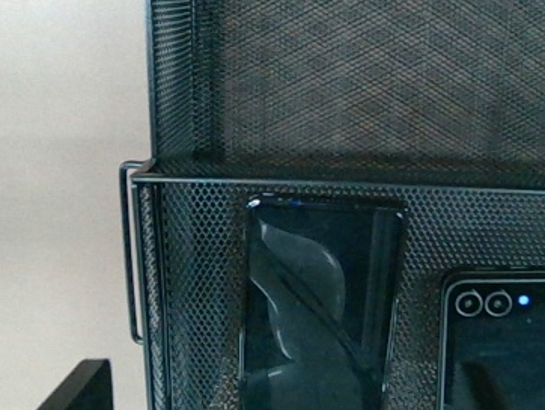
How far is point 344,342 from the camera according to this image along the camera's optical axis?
27.1cm

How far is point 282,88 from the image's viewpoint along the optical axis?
0.372m

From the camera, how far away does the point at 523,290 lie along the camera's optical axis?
0.830ft

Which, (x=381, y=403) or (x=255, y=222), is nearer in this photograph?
(x=255, y=222)

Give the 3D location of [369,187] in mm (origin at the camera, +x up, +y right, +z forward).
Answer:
(7, 39, 231)

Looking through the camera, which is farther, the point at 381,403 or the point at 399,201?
the point at 381,403

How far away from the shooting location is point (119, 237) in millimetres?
417

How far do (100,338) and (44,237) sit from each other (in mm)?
85

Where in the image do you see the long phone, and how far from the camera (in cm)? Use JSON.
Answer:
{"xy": [316, 344], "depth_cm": 27.2}

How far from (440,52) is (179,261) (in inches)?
8.04

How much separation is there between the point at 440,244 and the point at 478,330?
4.2cm

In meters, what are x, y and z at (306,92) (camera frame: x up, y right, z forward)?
(0.072, 0.022, 0.372)

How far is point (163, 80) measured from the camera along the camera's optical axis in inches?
10.27

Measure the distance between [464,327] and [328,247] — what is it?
0.073m

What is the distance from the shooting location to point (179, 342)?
31.2 cm

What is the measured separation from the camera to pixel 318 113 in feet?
1.232

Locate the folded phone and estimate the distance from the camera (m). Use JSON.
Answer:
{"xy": [520, 350], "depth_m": 0.261}

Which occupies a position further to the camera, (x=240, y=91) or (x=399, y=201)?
(x=240, y=91)

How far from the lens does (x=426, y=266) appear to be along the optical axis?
27.3 cm
